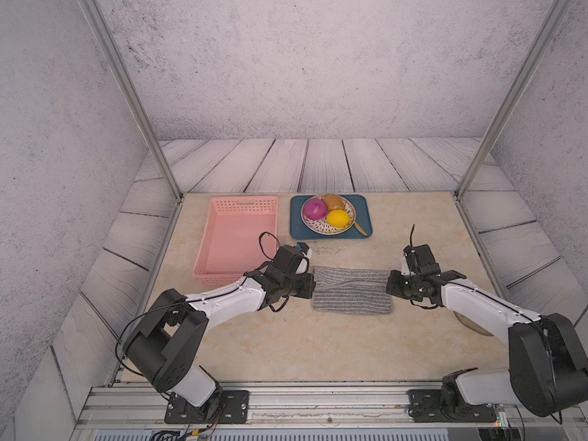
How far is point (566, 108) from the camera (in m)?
0.77
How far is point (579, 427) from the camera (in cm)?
71.9
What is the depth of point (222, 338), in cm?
86.3
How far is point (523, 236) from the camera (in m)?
0.93
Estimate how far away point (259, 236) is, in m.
0.74
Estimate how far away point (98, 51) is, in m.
0.81
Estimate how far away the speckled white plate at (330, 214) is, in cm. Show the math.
Actual size ≈ 18.7 cm
Endpoints: (305, 214), (355, 214)
Size in the image = 355 - 305 = 50 px
Focal length ≈ 300 px
Distance from the camera = focal length * actual size / size in the image = 300 * 18.7 / 50 = 112.2 cm
